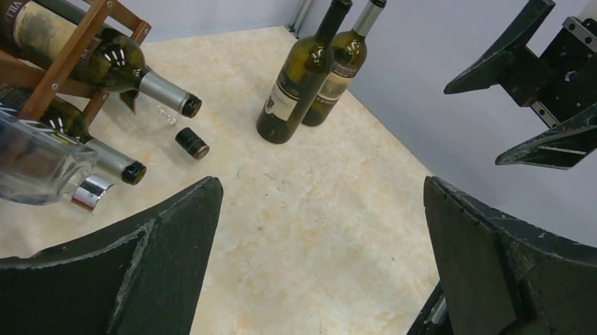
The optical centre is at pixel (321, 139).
Q1. Give the wine bottle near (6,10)'s coordinates in the camera frame, in centimetres, with axes x forward, y left, z up.
A1. (38.2, 34.4, 14.2)

